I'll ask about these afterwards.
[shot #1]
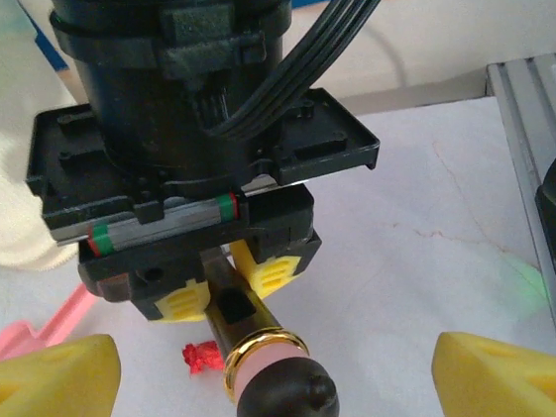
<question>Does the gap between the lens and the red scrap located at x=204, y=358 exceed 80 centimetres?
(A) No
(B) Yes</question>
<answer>A</answer>
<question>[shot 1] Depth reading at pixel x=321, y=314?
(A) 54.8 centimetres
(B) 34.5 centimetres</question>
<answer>B</answer>
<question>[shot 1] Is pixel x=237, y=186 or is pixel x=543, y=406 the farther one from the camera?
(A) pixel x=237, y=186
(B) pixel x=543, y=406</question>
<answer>A</answer>
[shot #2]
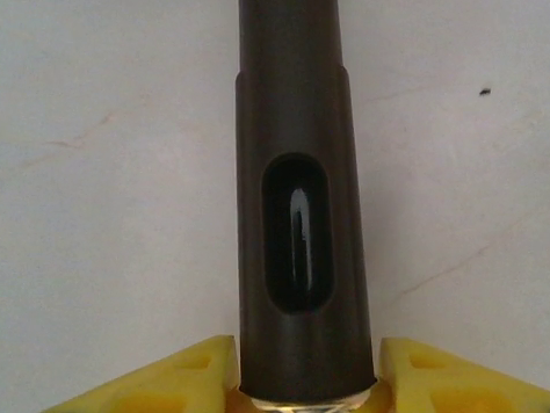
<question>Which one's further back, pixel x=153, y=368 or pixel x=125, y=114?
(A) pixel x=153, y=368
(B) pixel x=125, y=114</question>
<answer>B</answer>
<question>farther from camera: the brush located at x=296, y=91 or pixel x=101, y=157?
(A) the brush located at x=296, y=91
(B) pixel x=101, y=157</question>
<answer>B</answer>
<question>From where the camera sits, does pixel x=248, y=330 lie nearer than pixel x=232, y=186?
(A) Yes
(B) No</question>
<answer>A</answer>
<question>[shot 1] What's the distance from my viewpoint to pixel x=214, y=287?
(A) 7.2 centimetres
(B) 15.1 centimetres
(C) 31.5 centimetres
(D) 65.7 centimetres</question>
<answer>B</answer>
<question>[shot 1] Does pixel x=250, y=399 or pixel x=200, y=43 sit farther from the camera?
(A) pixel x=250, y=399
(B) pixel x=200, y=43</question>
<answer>A</answer>
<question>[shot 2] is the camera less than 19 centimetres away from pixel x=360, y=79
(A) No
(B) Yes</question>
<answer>B</answer>
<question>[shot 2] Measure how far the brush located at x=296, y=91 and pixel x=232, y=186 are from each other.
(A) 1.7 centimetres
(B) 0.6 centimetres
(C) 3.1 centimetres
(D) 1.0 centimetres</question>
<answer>C</answer>
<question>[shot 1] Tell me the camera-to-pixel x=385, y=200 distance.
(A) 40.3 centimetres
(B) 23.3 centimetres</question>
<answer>A</answer>
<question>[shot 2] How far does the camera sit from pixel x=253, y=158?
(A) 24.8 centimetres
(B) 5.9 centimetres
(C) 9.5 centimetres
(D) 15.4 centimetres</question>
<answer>C</answer>
